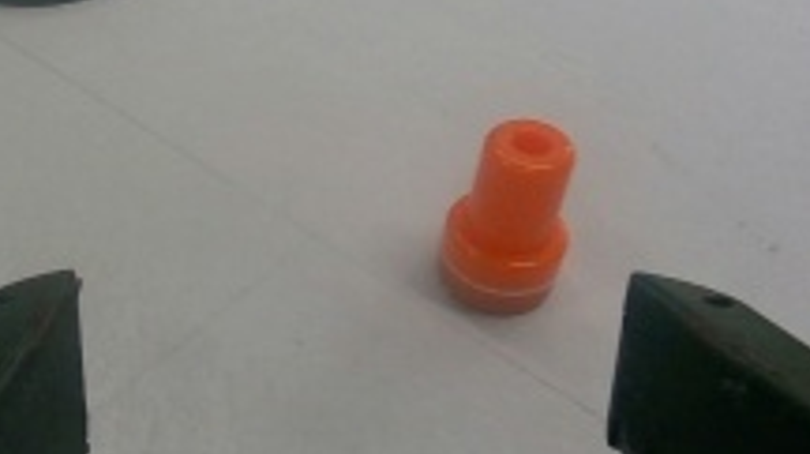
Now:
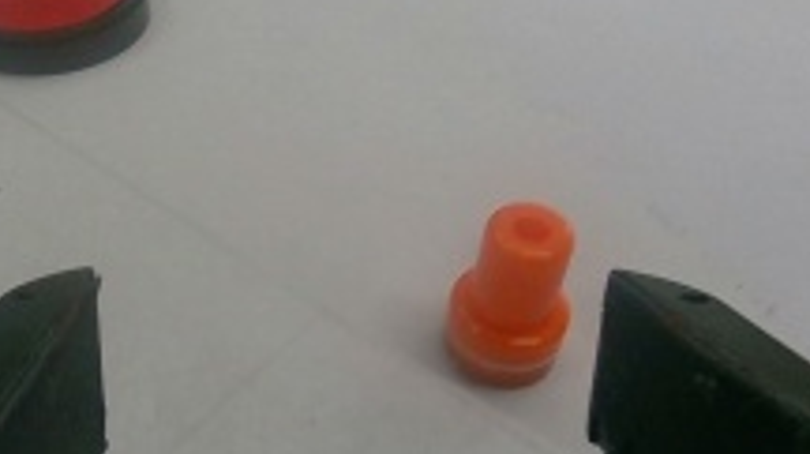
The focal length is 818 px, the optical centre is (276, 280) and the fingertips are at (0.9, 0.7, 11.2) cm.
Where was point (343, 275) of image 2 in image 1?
[335, 202]
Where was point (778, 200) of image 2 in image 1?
[784, 144]
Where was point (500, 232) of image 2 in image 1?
[498, 149]
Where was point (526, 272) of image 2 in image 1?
[525, 194]
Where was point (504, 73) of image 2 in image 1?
[506, 14]
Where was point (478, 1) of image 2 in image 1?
out of view
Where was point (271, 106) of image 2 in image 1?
[269, 41]
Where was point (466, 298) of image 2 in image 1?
[462, 223]
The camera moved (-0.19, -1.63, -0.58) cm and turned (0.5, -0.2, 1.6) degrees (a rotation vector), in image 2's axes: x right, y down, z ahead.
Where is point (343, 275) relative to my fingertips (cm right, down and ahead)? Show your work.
Same point in image 1: (335, 202)
Lens distortion: small
Without the rotation = (335, 202) rotated by (-0.5, 0.2, -1.6) degrees = (336, 208)
Disparity in y = 208 - 275 = -67 px
Pixels from centre = 208 - 280 = -72 px
Depth = (focal length × move down - pixels from centre × move ahead) / disparity = (818 × (-1.63) - (-72) × (-0.58)) / (-67) = (-1333.34 - 41.76) / (-67) = -1375.1 / (-67) = 20.5 cm
Right of the camera = (x - centre x) × depth / focal length = (343 - 276) × 20.5 / 818 = 1.7 cm
Down from the camera = (y - centre y) × depth / focal length = (275 - 280) × 20.5 / 818 = -0.1 cm
Offset = (right, down, depth) - fingertips = (1.7, -0.1, 20.5) - (0.9, 0.7, 11.2) = (0.8, -0.8, 9.3) cm
Between the fingers? no
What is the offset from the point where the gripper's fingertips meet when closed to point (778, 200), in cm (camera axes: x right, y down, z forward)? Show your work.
Same point in image 1: (784, 144)
Lens distortion: small
Without the rotation = (784, 144) rotated by (-0.5, 0.2, -1.6) degrees = (783, 137)
Disparity in y = 137 - 200 = -63 px
Pixels from centre = 137 - 280 = -143 px
Depth = (focal length × move down - pixels from centre × move ahead) / disparity = (818 × (-1.63) - (-143) × (-0.58)) / (-63) = (-1333.34 - 82.94) / (-63) = -1416.28 / (-63) = 22.5 cm
Right of the camera ≈ 14.0 cm
Down from the camera ≈ -2.2 cm
Offset = (right, down, depth) - fingertips = (14.0, -2.2, 22.5) - (0.9, 0.7, 11.2) = (13.1, -2.9, 11.3) cm
Between the fingers? no
